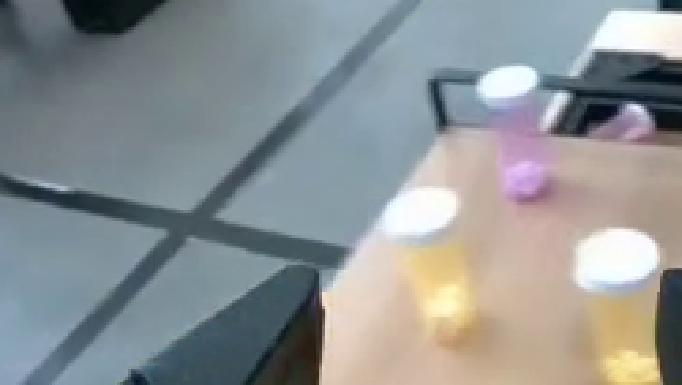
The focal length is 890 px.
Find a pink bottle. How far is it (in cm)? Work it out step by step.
Location: (508, 91)
Edge pixels: (503, 66), (538, 196)
Size in pixels = √((538 − 503)² + (196 − 66)²) = 135 px
True size ≈ 6.4 cm
Distance from the camera = focal length × true size / size in pixels = 890 × 6.4 / 135 = 42.2 cm
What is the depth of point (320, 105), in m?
2.48
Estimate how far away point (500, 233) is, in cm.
40.3
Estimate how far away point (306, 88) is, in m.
2.57
